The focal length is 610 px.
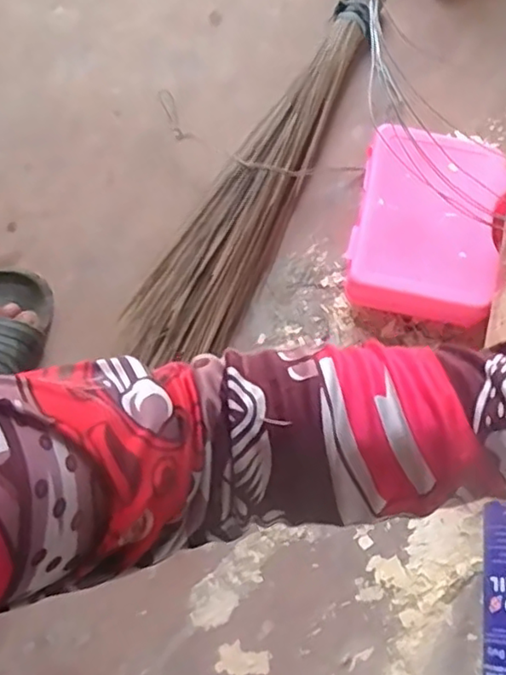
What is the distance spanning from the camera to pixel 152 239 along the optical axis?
696 millimetres

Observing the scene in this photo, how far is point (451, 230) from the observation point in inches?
25.21

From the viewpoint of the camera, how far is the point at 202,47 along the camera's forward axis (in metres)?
0.828

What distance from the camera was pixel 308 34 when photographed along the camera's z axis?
2.609 feet

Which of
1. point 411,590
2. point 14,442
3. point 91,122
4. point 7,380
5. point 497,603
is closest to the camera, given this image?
point 14,442

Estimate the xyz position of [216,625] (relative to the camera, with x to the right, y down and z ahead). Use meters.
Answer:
(-0.031, 0.262, 0.584)

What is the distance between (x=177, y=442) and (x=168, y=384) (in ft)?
0.101

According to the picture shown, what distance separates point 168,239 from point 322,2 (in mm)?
418

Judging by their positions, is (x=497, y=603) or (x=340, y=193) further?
(x=340, y=193)

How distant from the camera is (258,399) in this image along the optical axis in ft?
0.930

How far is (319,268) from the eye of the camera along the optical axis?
0.693m

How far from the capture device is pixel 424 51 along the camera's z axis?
808 millimetres

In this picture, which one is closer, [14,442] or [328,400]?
[14,442]

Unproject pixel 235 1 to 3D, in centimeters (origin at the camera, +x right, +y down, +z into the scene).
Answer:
(-2.4, -47.7, 85.5)

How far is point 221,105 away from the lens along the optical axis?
782mm

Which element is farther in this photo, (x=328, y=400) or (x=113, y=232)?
(x=113, y=232)

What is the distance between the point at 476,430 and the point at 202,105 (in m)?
0.662

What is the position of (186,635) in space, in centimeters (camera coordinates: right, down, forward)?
(-5.8, 27.0, 58.4)

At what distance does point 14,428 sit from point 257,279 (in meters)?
0.464

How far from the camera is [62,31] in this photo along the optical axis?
865 millimetres

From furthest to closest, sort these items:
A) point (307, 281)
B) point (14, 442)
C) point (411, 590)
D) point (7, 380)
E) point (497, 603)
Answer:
point (307, 281) → point (411, 590) → point (497, 603) → point (7, 380) → point (14, 442)

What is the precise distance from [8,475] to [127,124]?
651 millimetres

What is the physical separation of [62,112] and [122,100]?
0.246ft
